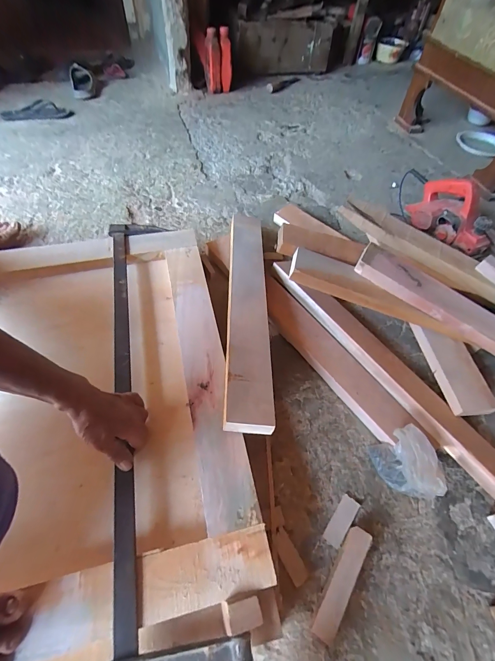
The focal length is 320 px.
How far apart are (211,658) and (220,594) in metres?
0.057

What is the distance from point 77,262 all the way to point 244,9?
1413 millimetres

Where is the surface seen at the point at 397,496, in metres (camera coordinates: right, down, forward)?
(0.259, 0.287, 0.547)

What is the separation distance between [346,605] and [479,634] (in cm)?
19.4

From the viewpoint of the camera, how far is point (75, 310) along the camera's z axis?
667mm

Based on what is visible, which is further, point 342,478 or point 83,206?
point 83,206

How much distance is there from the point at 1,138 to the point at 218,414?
4.486ft

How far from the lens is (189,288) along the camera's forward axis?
26.90 inches

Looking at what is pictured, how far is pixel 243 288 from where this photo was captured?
0.680 metres

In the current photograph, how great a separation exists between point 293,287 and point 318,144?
32.74 inches

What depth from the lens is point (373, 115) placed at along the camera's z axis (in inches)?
55.71

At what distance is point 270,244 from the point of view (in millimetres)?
904

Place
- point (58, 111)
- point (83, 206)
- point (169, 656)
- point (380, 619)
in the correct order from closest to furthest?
point (169, 656)
point (380, 619)
point (83, 206)
point (58, 111)

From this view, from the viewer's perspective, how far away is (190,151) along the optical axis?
118.1cm

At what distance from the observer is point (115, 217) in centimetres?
95.1

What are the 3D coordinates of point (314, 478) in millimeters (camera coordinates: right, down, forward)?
(118, 262, 558)

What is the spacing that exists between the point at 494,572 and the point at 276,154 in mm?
1281

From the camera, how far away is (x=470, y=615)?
0.460m

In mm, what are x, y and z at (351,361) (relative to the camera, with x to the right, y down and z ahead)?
(220, 65, 668)

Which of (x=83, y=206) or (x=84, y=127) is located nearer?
(x=83, y=206)

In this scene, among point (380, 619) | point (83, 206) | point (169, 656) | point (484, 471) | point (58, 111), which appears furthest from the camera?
point (58, 111)

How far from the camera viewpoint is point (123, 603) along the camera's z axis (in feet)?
1.267

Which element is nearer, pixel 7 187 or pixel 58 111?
pixel 7 187
